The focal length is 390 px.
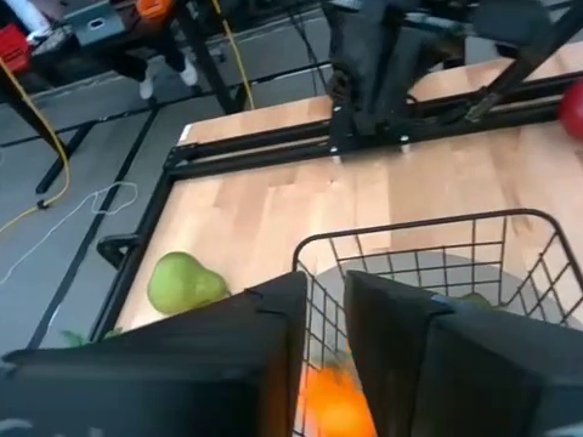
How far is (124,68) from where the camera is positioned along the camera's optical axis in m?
3.508

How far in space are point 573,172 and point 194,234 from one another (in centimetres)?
54.7

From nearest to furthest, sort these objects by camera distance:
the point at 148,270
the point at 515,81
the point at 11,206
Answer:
1. the point at 515,81
2. the point at 148,270
3. the point at 11,206

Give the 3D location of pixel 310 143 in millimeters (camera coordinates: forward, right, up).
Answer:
(685, 33, 129)

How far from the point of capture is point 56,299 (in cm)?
228.4

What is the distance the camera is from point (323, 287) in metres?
0.481

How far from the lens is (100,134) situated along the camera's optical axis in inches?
149.79

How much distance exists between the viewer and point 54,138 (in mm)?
3607

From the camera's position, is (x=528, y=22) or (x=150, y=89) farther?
(x=150, y=89)

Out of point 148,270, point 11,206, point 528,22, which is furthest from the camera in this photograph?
point 11,206

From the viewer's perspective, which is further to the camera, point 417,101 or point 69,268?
point 69,268

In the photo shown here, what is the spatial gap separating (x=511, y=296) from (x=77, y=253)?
106.48 inches

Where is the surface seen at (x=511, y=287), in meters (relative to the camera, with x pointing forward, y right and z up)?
(0.421, 0.238, -0.074)

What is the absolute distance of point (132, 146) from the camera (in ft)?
11.022

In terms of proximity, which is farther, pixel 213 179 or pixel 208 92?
pixel 208 92

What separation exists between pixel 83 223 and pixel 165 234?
2.470m

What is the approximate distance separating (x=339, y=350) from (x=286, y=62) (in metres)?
3.107

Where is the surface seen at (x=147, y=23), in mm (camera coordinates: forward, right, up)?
(2089, -767, 1038)

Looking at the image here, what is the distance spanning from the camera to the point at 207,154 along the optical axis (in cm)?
78.1

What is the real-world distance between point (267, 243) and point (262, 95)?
8.607 ft

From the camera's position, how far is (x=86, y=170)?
3.356 meters

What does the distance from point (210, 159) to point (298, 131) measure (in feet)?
0.593

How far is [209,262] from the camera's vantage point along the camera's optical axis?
603 millimetres
